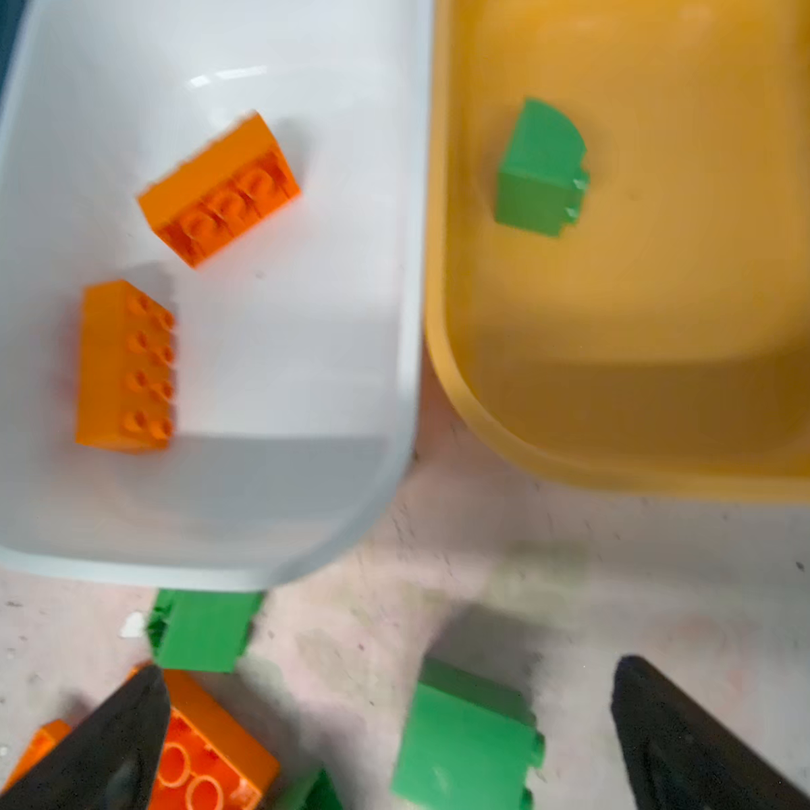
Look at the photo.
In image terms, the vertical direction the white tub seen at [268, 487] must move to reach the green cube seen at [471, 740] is down.
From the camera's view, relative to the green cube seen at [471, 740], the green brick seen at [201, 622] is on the left.
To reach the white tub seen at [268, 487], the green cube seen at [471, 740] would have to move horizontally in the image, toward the left.
